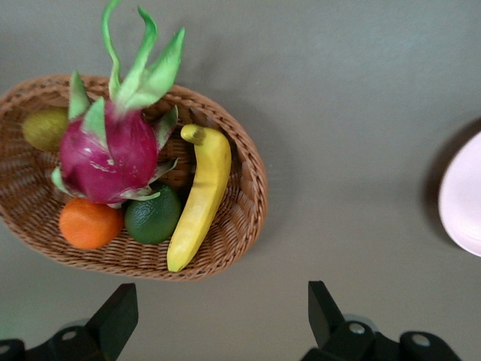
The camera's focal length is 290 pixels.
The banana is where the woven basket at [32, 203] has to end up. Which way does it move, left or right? right
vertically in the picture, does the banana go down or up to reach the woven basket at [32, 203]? down
